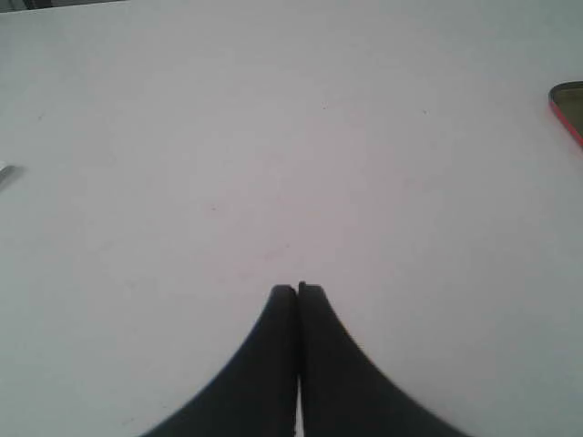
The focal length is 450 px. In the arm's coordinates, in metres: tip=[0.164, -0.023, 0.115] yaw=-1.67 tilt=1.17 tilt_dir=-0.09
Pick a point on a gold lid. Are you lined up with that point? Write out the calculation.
Gold lid: at (567, 108)
Spot straight below the gripper: below the image
Offset right in the image ≈ 0.223 m
Offset up in the image ≈ 0.254 m
Image right, in the arm's axes = (cos(yaw), sin(yaw)) = (cos(-1.67), sin(-1.67)) = (-0.099, -0.995)
Image up, in the arm's axes = (-sin(yaw), cos(yaw)) = (0.995, -0.099)
Move = offset right · image right + offset up · image up = 0.223 · (-0.099, -0.995) + 0.254 · (0.995, -0.099) = (0.231, -0.247) m
New position = tip + move = (0.164, -0.023) + (0.231, -0.247) = (0.395, -0.270) m
Distance to move = √(0.231² + (-0.247)²) = 0.338 m
Lined up (within 0.02 m)? 0.338 ≥ 0.02, so no
